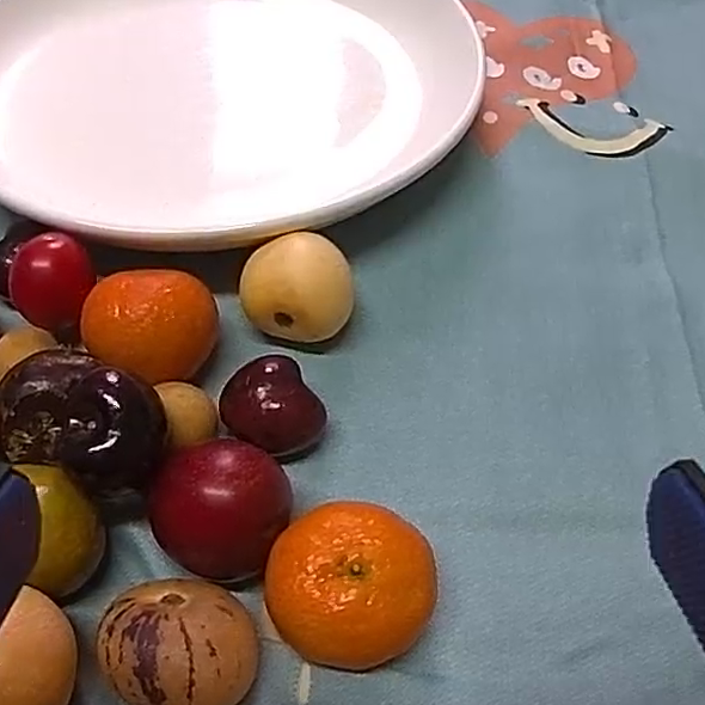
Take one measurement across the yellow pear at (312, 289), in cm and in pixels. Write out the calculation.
Real size ≈ 3.9 cm
Edges: (238, 289), (355, 289)
Size in pixels = 355 − 238 = 117 px
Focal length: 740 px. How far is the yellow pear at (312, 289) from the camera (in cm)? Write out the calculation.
Depth = focal length × real size ÷ size in pixels = 740 × 3.9 ÷ 117 = 24.7 cm
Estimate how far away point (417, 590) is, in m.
0.172
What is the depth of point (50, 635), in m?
0.153
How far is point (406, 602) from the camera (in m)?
0.169
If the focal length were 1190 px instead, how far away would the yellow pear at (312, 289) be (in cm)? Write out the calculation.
Depth = focal length × real size ÷ size in pixels = 1190 × 3.9 ÷ 117 = 39.7 cm
